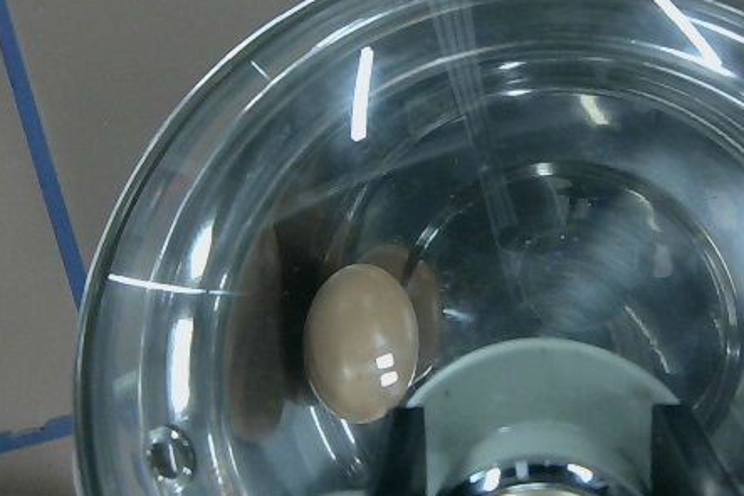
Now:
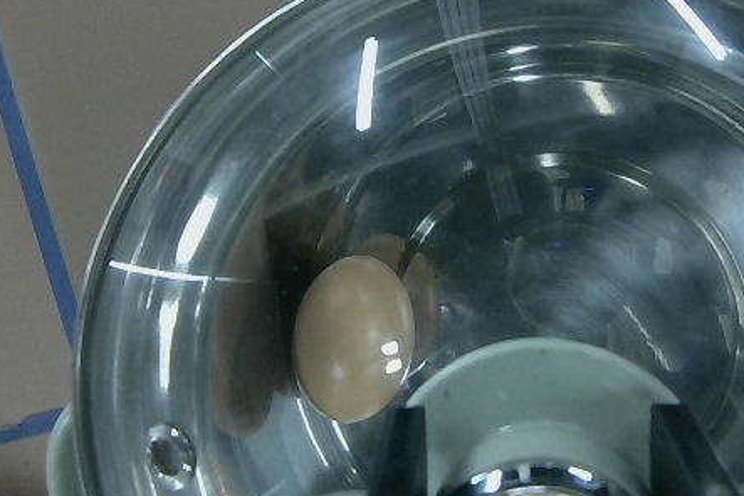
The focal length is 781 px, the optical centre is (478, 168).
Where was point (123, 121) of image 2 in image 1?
[141, 137]
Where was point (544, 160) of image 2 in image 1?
[541, 169]
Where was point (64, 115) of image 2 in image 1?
[85, 131]
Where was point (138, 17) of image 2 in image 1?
[155, 37]
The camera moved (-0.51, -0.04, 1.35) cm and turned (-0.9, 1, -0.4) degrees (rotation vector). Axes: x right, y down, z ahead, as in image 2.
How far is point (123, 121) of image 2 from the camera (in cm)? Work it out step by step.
In image 1: (141, 137)
Lens distortion: small
With the camera's turn undone = (141, 137) rotated by (0.9, -1, 0.4) degrees = (125, 122)
Parallax in x = 125 − 123 = 2 px, too small to triangulate
Depth ≈ 35.4 cm
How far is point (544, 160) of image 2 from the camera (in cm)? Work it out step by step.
In image 1: (541, 169)
Lens distortion: small
With the camera's turn undone = (541, 169) rotated by (0.9, -1, 0.4) degrees = (527, 157)
Parallax in x = 527 − 544 = -17 px
Pixels from centre = 527 − 478 = 49 px
Depth = (focal length × move right − pixels from centre × move ahead) ÷ parallax = (781 × (-0.51) − 49 × 1.35) ÷ (-17) = (-398.31 − 66.15) ÷ (-17) = -464.46 ÷ (-17) = 27.3 cm
